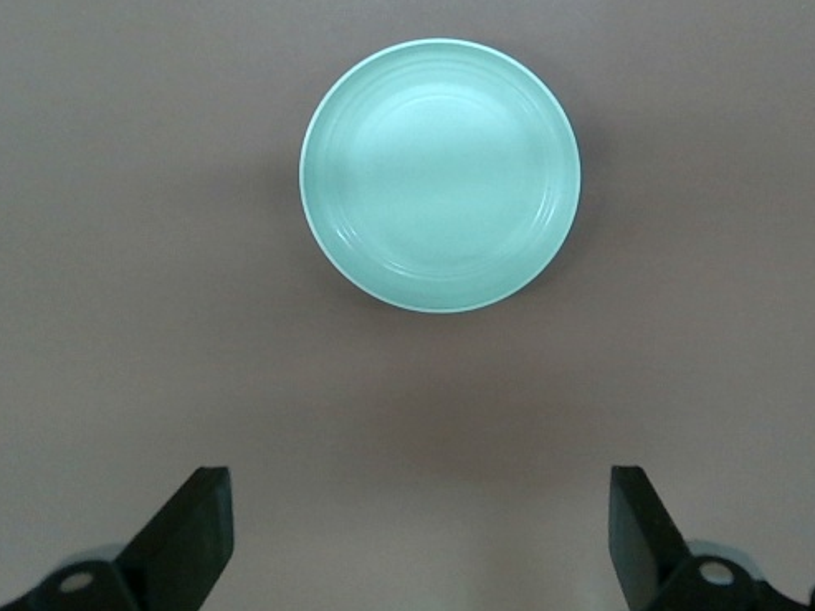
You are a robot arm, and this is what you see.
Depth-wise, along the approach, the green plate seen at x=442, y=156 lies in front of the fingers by 12.4 in.
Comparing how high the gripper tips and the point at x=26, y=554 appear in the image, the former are higher.
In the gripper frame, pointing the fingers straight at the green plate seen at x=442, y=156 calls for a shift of 0.2 in left and 3.7 in up.
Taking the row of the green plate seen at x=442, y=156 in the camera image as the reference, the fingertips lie below it.
